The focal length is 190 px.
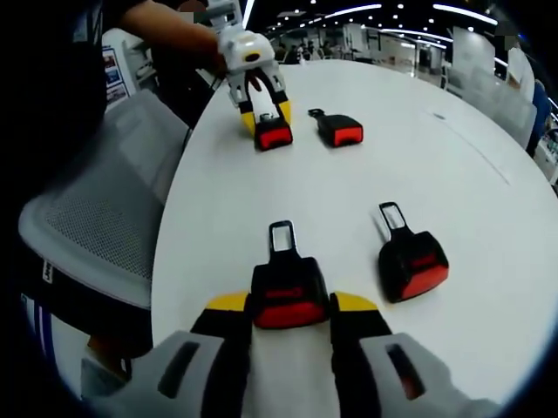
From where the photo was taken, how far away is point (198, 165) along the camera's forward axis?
26.8cm

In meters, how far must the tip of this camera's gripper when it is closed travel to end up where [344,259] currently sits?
0.052

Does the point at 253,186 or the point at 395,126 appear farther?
the point at 395,126

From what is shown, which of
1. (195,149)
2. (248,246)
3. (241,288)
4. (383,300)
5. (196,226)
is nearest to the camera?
(383,300)

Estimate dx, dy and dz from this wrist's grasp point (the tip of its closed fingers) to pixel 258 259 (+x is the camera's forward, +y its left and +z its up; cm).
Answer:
(2.6, 2.7, 2.2)

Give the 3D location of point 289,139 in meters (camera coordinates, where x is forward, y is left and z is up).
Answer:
(0.247, -0.006, 0.104)

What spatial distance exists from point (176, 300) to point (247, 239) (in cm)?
9.2

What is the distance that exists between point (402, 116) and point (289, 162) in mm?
289

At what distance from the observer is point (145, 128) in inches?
10.04

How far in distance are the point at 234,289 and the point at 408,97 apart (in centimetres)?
63.7

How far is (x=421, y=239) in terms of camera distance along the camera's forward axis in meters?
0.107

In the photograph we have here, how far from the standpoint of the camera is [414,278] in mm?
90

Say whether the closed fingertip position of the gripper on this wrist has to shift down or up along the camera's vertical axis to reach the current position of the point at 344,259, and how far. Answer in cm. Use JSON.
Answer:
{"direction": "up", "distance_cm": 2.4}

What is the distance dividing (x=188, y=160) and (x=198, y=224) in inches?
6.60

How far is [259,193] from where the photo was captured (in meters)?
0.201

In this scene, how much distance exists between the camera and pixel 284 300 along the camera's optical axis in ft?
0.331

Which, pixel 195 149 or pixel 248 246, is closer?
pixel 248 246

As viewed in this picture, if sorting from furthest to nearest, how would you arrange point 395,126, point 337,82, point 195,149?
point 337,82
point 195,149
point 395,126

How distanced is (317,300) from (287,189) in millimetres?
127

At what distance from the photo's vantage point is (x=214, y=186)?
224 millimetres

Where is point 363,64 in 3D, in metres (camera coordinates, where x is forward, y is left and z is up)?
(0.922, -0.567, 1.084)

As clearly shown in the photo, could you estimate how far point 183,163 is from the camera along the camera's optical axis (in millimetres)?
288

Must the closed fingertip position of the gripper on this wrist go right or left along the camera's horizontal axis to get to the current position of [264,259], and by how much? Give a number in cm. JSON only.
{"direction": "left", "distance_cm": 2.1}

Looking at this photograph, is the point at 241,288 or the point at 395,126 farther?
the point at 395,126

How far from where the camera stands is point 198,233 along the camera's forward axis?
18.0 centimetres

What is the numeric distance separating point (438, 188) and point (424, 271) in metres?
0.139

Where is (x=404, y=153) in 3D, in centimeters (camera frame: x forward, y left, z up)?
(21.2, -17.0, 8.5)
